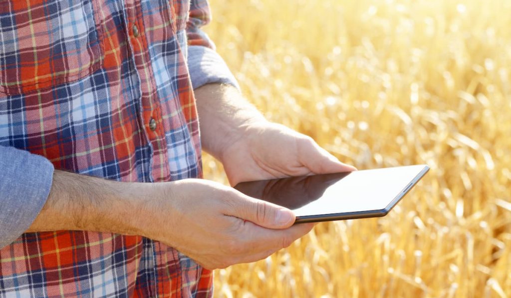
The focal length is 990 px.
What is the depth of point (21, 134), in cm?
83.8
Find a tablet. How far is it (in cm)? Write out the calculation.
Position in the image: (339, 192)
Edges: (234, 187), (424, 173)
Apparent size = sqrt((424 - 234)^2 + (187 - 173)^2) = 191 px
Actual size: about 18.0 cm
Depth = focal length * actual size / apparent size = 990 * 18.0 / 191 = 93.3 cm
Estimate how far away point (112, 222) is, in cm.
82.9
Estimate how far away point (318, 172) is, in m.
0.996
